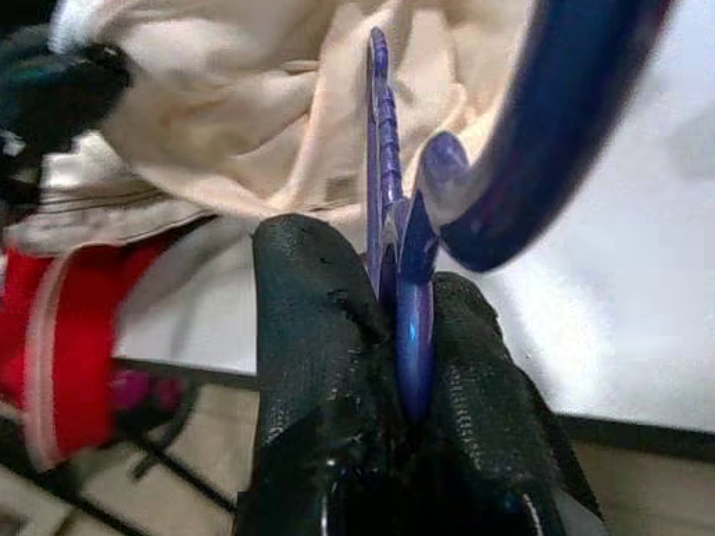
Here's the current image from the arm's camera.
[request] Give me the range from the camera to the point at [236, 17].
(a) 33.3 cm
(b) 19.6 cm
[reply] b
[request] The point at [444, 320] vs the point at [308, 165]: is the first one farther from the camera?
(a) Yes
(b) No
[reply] b
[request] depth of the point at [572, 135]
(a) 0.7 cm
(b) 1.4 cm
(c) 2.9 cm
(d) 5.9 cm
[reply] d
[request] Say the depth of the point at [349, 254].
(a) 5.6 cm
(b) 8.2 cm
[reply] b
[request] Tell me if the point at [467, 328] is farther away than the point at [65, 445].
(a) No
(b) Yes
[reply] a
